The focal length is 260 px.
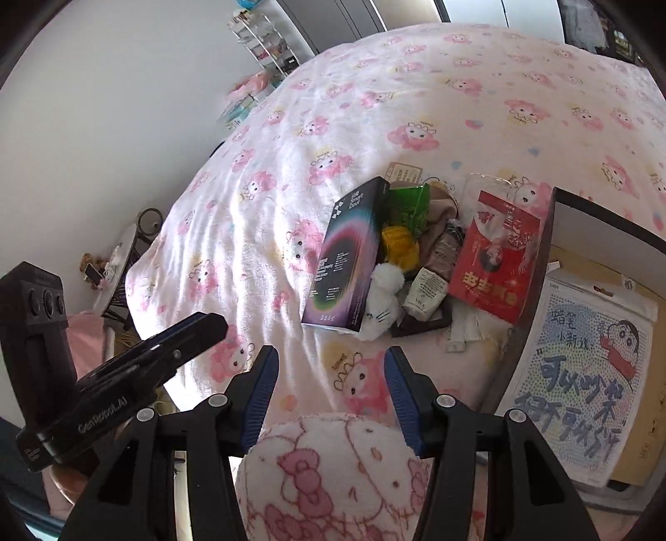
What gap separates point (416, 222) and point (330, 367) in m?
0.178

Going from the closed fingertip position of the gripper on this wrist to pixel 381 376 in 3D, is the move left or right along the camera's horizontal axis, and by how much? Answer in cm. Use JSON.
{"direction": "right", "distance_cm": 5.1}

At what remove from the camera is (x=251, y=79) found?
1.491 meters

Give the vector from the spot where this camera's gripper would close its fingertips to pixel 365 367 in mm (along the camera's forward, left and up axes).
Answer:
(122, -36, -51)

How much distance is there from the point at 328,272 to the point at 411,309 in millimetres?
103

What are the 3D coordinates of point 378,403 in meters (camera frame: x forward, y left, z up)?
(0.229, -0.049, -0.121)

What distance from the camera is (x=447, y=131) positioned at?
0.324 metres

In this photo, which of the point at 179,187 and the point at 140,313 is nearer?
the point at 140,313

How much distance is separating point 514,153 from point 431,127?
5.74 inches

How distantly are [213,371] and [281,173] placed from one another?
367mm

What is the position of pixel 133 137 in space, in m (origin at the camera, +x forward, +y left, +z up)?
(1.265, 1.483, 1.093)

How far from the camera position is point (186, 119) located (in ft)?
4.860

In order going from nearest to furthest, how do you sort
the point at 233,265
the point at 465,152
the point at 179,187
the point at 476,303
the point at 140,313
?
the point at 476,303 → the point at 465,152 → the point at 233,265 → the point at 140,313 → the point at 179,187

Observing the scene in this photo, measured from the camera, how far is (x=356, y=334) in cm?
24.5

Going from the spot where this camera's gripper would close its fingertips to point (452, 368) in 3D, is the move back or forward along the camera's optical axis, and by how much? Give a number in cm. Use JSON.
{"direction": "forward", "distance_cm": 8.4}

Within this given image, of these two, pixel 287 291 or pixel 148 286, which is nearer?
pixel 287 291

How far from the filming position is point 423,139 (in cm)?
33.8

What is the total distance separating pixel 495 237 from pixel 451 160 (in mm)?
146

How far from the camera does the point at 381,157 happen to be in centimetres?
35.8

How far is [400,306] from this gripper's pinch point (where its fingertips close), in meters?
0.131

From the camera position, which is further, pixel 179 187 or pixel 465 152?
pixel 179 187

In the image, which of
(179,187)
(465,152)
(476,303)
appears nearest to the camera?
(476,303)

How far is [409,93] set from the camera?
0.405m

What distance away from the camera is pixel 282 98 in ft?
2.224

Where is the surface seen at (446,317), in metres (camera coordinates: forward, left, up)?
(0.223, -0.112, -0.034)

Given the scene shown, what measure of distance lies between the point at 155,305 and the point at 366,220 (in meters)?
0.453

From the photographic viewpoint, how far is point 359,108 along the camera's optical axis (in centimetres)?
45.1
